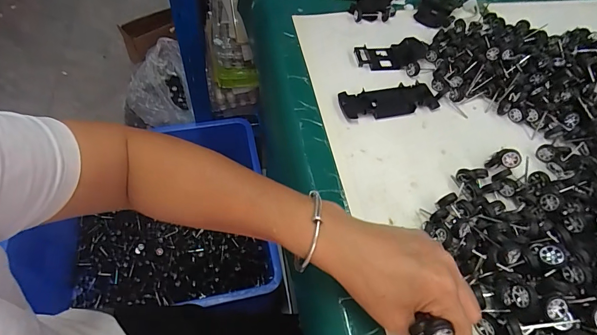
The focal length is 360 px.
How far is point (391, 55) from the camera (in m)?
0.510
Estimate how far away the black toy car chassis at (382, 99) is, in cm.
46.4
